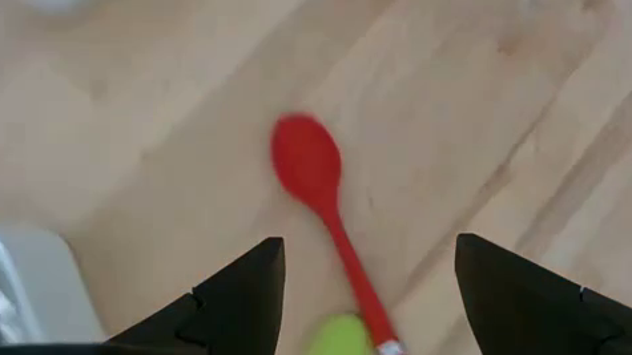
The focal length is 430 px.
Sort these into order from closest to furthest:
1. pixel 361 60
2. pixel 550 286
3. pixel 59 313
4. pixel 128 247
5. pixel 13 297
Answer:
pixel 550 286
pixel 13 297
pixel 59 313
pixel 128 247
pixel 361 60

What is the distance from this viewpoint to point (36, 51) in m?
0.279

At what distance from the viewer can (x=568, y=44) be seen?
0.338 metres

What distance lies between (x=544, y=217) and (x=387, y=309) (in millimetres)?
141

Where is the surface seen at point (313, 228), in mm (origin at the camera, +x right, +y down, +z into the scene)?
(-2, 35, 297)

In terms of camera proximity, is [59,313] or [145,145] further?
[145,145]

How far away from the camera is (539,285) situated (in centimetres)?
7.4

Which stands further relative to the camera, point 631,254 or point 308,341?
point 631,254

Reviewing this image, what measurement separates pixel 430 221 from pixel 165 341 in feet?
0.891

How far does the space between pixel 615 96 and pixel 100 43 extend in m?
0.391

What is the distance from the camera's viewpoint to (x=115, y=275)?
27.5 centimetres

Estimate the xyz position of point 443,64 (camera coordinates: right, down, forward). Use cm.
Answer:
(9.6, -8.5, 32.1)

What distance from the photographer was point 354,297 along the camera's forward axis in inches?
11.72

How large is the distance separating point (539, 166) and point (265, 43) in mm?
226

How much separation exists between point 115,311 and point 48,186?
0.292ft

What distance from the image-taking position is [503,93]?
1.072 ft

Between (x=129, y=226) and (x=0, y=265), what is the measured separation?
84mm

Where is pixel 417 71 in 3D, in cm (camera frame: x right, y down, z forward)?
(7.5, -7.9, 31.8)

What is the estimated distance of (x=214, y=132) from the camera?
0.292 meters

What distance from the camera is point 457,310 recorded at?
30.8cm

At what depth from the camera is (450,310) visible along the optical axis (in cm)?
30.7

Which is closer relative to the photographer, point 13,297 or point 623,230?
point 13,297

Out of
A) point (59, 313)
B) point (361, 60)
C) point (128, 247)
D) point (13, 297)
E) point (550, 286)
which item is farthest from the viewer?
point (361, 60)
